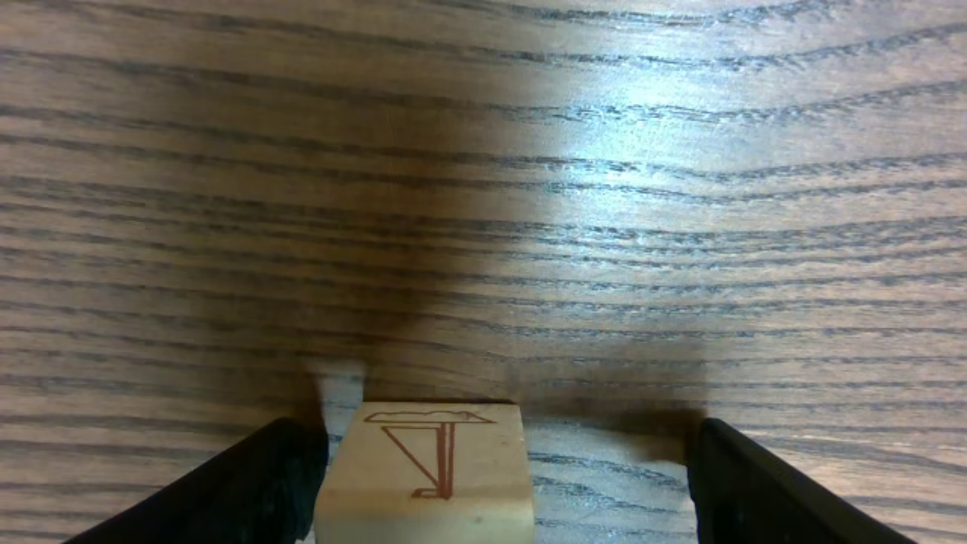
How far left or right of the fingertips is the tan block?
7 millimeters to the left
